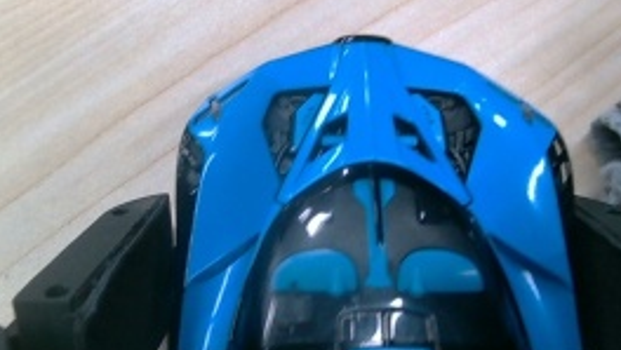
Prompt: i need the depth for the spot at pixel (142,109)
[cm] Digits only.
Response: 11.6

Prompt: The spot at pixel (419,139) closer than 6 cm to the lens? True or false?
Response: False

Prompt: distance camera the spot at pixel (579,184)
[cm] Digits only.
Response: 11.1

Prompt: Estimate how far from the lens the spot at pixel (394,294) is. [cm] Digits only.
Response: 7.1

Prompt: Depth estimate for the spot at pixel (241,135), please. [cm] Digits only.
Response: 8.2

Prompt: Range to the spot at pixel (424,205), in cm? Digits only.
Response: 7.6

